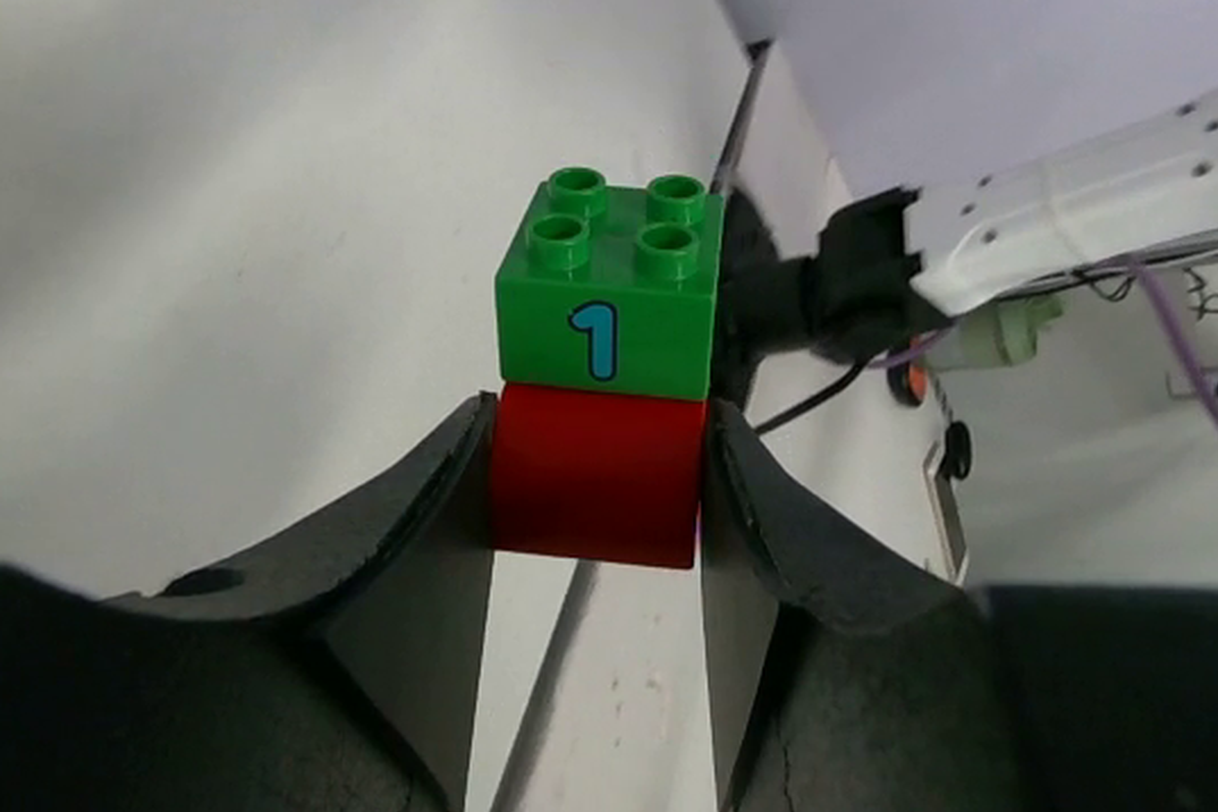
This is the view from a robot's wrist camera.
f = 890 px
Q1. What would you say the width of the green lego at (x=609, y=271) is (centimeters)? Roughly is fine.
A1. 3

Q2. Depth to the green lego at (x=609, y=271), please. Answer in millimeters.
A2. 126

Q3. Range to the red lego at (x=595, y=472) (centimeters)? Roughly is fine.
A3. 13

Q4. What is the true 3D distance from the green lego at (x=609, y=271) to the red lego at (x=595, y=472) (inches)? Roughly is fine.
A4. 1

